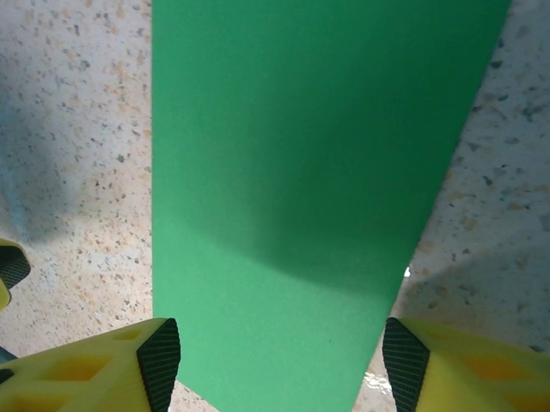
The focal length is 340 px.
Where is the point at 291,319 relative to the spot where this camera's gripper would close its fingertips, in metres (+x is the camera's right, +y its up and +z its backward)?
(0.004, -0.003, -0.023)

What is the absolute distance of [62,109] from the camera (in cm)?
14.2

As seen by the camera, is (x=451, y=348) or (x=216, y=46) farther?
(x=216, y=46)

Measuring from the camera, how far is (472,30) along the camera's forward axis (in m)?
0.067

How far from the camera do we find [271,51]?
89 mm

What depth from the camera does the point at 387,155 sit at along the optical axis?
0.083 m

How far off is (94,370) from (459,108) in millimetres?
95

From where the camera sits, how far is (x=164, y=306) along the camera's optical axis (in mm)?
151

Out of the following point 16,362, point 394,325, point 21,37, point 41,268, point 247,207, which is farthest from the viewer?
point 41,268

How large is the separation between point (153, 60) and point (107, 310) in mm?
134

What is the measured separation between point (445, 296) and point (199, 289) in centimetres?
8.9

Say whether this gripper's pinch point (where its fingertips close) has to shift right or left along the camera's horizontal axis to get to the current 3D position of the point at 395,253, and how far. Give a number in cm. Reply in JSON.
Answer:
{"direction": "right", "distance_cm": 3.1}

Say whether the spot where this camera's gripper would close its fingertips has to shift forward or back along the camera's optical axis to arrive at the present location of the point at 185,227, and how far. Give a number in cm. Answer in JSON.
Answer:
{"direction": "forward", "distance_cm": 3.4}

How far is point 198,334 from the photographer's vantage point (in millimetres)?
145

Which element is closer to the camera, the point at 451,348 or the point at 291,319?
the point at 451,348

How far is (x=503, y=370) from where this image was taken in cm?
6.6

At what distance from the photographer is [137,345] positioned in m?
0.072

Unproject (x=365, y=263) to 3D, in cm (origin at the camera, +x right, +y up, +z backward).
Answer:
(2.5, -1.5, -9.5)

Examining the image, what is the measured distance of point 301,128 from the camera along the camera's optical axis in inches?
3.61

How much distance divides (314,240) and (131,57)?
0.087m

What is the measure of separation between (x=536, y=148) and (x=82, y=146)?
15.6 centimetres

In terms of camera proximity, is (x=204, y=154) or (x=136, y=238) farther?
(x=136, y=238)

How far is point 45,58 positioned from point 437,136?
151mm

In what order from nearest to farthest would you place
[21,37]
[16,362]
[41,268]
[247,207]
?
[16,362], [247,207], [21,37], [41,268]

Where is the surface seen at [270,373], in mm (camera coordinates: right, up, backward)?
(-2, -64, -130)

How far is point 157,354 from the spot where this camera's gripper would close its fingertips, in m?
0.033

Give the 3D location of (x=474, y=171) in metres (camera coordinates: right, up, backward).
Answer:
(0.044, 0.009, -0.075)
